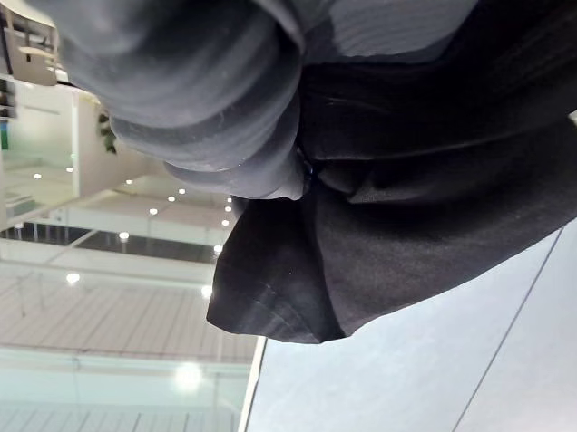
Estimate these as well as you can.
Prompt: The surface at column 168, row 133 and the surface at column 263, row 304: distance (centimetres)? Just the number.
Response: 9.3

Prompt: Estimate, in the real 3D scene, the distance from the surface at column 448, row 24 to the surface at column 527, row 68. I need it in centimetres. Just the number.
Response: 3.2

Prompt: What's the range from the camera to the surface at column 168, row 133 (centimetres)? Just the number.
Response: 7.2

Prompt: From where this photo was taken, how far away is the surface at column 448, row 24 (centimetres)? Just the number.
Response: 9.3

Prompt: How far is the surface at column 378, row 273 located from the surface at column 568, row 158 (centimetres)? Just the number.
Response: 8.3

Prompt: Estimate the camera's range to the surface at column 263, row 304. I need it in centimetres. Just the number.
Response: 13.5

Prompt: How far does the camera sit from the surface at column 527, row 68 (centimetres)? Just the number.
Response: 9.7

